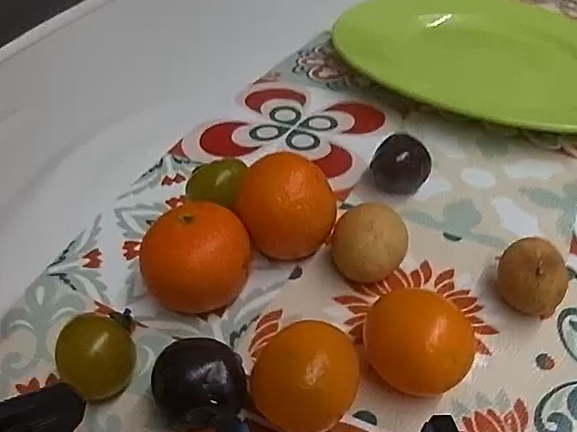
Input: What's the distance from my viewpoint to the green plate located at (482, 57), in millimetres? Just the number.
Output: 326
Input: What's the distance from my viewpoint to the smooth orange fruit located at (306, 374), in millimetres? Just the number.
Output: 144
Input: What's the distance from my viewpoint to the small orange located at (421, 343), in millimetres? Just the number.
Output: 151
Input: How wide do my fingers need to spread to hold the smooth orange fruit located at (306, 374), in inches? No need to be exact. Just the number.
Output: 1
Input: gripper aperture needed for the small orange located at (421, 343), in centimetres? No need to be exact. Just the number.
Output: 4
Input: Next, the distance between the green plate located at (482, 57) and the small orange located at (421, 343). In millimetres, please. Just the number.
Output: 257
